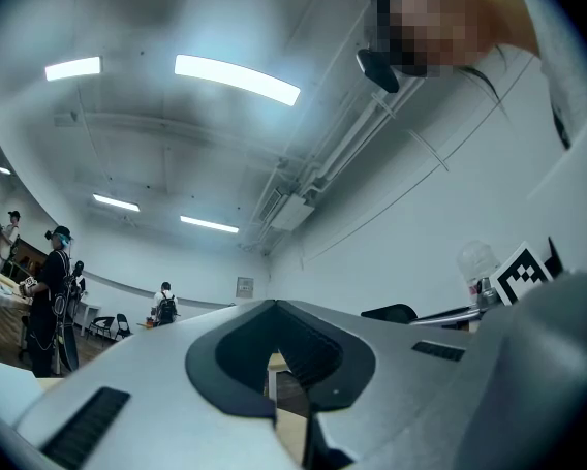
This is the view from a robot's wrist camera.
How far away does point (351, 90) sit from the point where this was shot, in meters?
1.424 m.
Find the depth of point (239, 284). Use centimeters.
419.4 cm.
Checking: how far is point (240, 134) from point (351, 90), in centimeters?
171.4 cm.
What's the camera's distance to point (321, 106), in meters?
1.814 m.
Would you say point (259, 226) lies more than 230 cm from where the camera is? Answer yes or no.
Yes.
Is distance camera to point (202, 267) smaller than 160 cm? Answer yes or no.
No.
